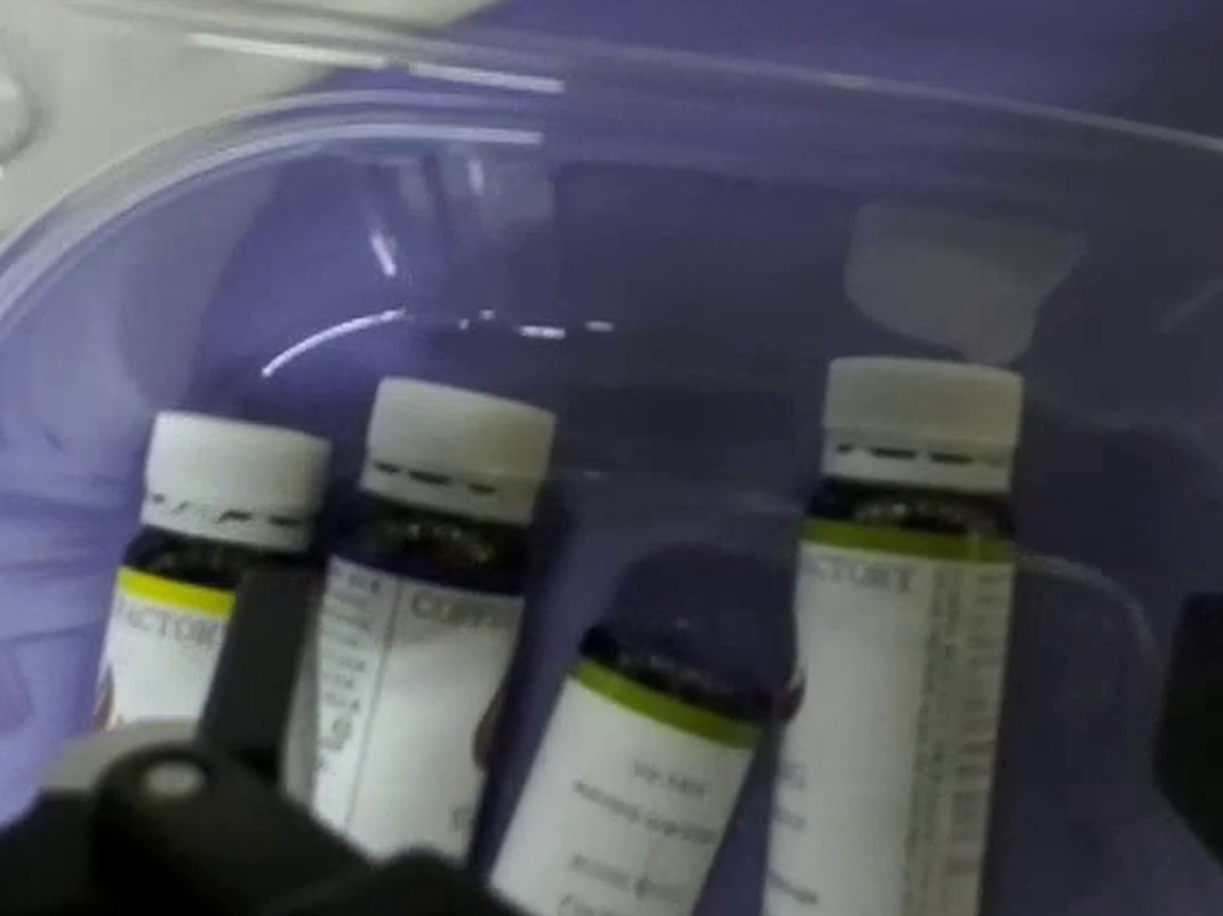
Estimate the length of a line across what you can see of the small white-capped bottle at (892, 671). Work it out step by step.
True span ~ 2.4 cm
Edge pixels: (797, 661), (1004, 684)
Span in the image = sqrt((1004 - 797)**2 + (684 - 661)**2) = 208 px
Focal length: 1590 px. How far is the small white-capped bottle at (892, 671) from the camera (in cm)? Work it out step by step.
Depth = focal length * true span / span in the image = 1590 * 2.4 / 208 = 18.3 cm
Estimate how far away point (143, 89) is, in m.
0.209
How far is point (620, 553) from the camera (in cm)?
20.2
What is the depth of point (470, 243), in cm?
20.4
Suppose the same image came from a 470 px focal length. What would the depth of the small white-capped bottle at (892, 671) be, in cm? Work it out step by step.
Depth = focal length * true span / span in the image = 470 * 2.4 / 208 = 5.4 cm
